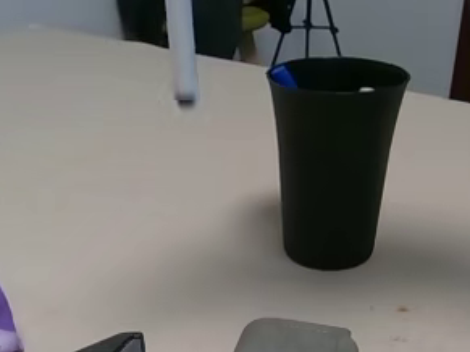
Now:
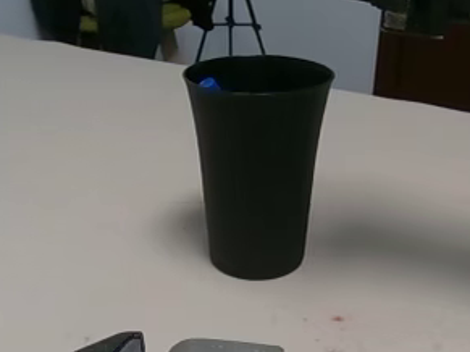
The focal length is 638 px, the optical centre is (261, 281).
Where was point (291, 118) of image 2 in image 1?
[367, 117]
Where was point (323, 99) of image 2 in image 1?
[398, 100]
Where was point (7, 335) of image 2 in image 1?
[96, 309]
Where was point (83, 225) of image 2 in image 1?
[165, 214]
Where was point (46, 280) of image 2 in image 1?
[131, 262]
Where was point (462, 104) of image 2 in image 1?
out of view
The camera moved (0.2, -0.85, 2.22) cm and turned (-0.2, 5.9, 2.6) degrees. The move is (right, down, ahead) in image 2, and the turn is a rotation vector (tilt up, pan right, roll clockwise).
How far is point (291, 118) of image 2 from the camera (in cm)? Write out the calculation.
Match in image 1: (367, 117)
Lens distortion: small
Without the rotation = (367, 117) rotated by (0.2, -5.9, -2.6) degrees = (293, 113)
Parallax in y = 113 - 118 = -5 px, too small to triangulate
Depth ≈ 32.2 cm
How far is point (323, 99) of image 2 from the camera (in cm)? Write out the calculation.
Match in image 1: (398, 100)
Lens distortion: small
Without the rotation = (398, 100) rotated by (0.2, -5.9, -2.6) degrees = (322, 96)
Parallax in y = 96 - 99 = -3 px, too small to triangulate
Depth ≈ 33.4 cm
